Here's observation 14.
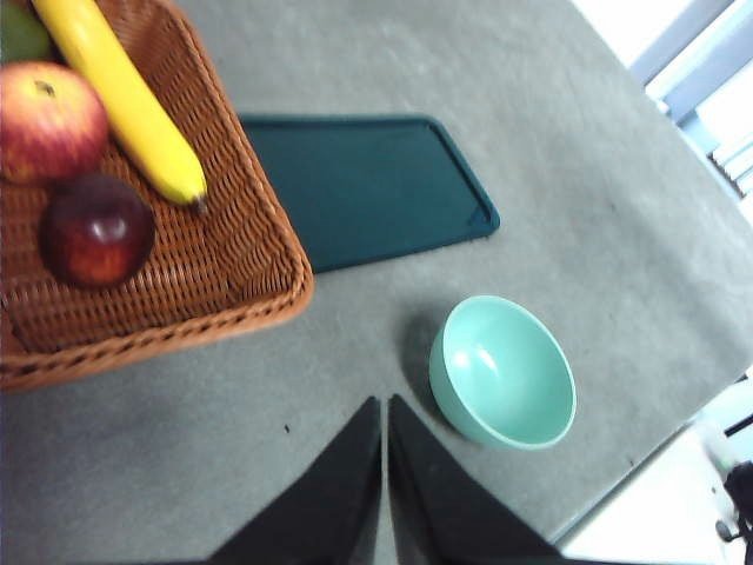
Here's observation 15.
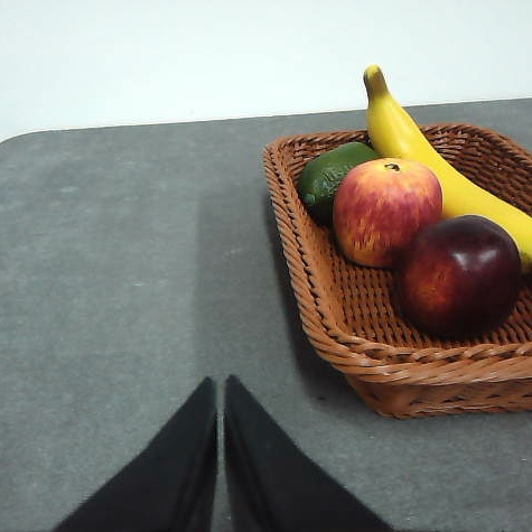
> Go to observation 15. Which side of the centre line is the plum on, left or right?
right
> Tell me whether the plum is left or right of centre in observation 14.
left
